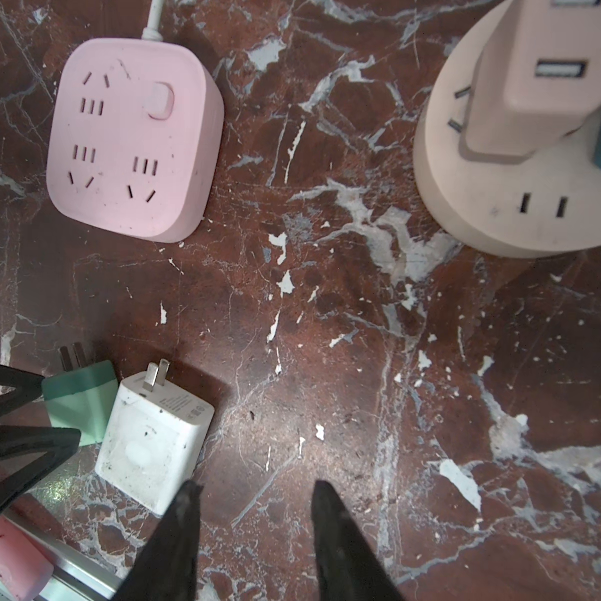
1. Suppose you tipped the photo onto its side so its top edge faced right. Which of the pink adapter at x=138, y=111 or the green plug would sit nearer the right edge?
The pink adapter
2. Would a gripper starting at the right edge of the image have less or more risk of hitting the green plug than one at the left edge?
Less
